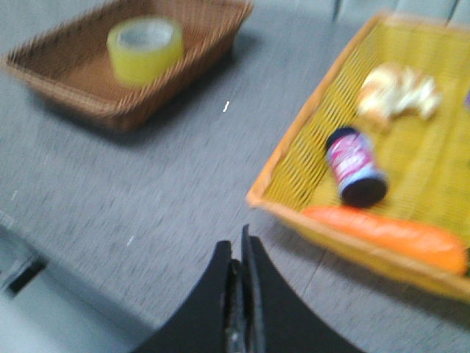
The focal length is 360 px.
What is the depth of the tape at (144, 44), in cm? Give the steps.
True size ≈ 11.1 cm
Edge pixels: (110, 58), (182, 40)
Apparent size = sqrt((182 - 110)^2 + (58 - 40)^2) = 74 px
Depth = focal length * true size / apparent size = 360 * 11.1 / 74 = 54.0 cm
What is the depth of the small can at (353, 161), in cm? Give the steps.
True size ≈ 8.8 cm
Edge pixels: (342, 127), (369, 206)
Apparent size = sqrt((369 - 342)^2 + (206 - 127)^2) = 83 px
Depth = focal length * true size / apparent size = 360 * 8.8 / 83 = 38.2 cm
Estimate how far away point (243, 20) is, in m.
0.584
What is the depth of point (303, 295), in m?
0.323
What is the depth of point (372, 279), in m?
0.332
